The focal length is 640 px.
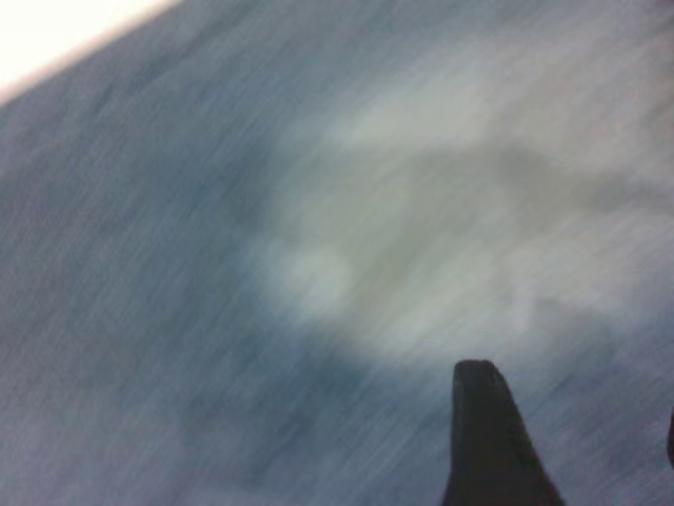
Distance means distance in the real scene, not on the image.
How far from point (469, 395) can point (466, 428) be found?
0.011m

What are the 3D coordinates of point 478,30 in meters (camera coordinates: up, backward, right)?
(0.065, -0.184, 0.038)

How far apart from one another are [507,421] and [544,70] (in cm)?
11.6

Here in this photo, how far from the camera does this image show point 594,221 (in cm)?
17.7

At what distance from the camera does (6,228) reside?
19.5 centimetres

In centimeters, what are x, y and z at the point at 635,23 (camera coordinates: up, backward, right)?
(6.6, -18.1, 8.1)

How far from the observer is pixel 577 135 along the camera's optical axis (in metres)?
0.179

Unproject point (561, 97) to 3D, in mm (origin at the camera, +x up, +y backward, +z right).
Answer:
(45, -180, 60)

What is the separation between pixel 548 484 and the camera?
0.086 metres

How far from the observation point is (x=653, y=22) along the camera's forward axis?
18.0 cm

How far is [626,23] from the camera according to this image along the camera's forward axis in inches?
7.12

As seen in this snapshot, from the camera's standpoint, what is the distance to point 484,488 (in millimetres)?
84

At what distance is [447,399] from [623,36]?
11.2 cm

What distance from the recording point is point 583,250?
17.7 centimetres

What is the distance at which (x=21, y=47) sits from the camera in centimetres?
19.7

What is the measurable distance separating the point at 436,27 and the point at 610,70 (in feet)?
0.162
